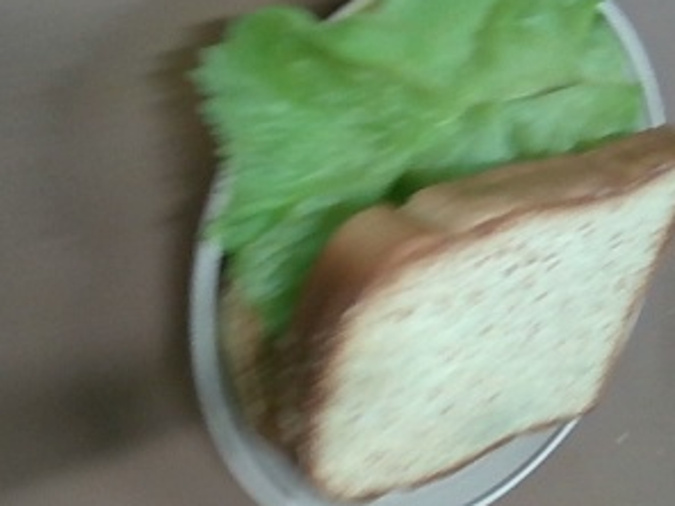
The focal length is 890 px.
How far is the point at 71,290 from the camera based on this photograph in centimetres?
24.6

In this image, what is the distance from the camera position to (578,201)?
0.252m

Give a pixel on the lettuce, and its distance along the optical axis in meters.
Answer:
(404, 99), 0.240 meters

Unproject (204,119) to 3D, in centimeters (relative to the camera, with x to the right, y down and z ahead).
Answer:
(-3.9, -3.9, 25.7)

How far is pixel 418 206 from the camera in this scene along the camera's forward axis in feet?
0.771

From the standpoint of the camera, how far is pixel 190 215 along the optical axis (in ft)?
0.863

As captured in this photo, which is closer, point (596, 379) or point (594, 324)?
point (594, 324)

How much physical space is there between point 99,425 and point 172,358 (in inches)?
1.18

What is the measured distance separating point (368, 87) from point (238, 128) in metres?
0.039

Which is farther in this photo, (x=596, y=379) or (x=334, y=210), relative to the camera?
(x=596, y=379)

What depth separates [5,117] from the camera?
0.223 m

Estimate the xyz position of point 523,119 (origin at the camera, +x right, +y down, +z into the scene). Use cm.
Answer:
(5.5, -4.0, 27.2)

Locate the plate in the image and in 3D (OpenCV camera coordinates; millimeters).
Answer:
[210,384], at (-37, 38, 255)

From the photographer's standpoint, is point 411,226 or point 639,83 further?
point 639,83

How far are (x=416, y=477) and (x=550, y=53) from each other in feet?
0.457

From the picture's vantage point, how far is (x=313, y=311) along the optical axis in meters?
0.230

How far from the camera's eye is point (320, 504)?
300 mm

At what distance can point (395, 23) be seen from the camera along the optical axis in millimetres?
225

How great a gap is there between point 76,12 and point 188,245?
0.246 feet

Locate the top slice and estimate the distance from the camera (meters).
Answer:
(493, 322), 0.261 meters
